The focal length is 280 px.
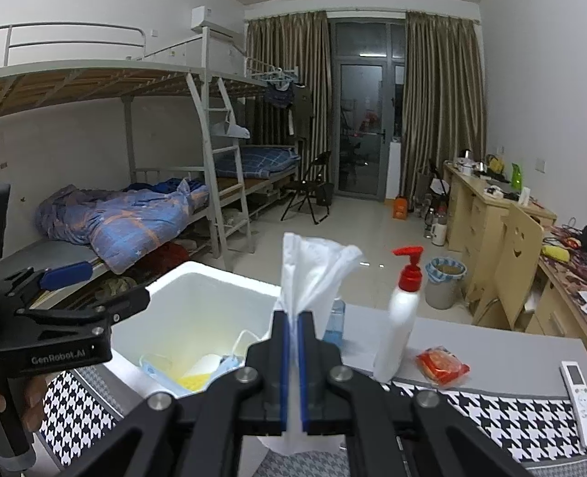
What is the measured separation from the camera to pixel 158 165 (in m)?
2.634

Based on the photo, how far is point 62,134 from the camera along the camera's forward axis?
1.535 metres

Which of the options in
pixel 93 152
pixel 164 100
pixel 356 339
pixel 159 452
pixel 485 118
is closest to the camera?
pixel 159 452

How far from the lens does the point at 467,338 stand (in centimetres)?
41.4

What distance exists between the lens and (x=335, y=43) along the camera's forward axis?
10.575 ft

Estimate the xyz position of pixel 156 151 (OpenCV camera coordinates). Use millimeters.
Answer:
(-1414, -905, 2570)

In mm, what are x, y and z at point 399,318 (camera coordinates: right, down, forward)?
(126, 94, 307)

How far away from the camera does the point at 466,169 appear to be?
86.34 inches

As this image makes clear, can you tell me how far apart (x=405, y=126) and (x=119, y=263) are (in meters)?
3.441

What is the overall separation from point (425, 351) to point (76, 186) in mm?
2494

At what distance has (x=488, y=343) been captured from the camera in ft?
1.288

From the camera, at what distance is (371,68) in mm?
3239

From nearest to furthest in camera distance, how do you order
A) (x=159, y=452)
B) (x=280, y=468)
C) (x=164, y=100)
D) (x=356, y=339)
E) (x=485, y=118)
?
1. (x=159, y=452)
2. (x=280, y=468)
3. (x=356, y=339)
4. (x=164, y=100)
5. (x=485, y=118)

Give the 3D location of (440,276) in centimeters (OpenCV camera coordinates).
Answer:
(89.1, 22.2, 152.8)

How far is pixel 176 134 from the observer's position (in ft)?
9.148

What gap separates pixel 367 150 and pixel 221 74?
2.397m

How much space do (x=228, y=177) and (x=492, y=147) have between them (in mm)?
3071

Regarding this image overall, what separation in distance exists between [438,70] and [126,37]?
3563 millimetres

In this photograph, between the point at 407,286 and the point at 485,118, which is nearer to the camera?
the point at 407,286

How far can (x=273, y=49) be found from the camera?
134.26 inches

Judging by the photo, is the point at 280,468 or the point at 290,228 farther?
the point at 290,228

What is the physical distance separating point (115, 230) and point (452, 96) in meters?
3.766

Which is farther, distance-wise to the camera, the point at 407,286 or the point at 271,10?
the point at 271,10
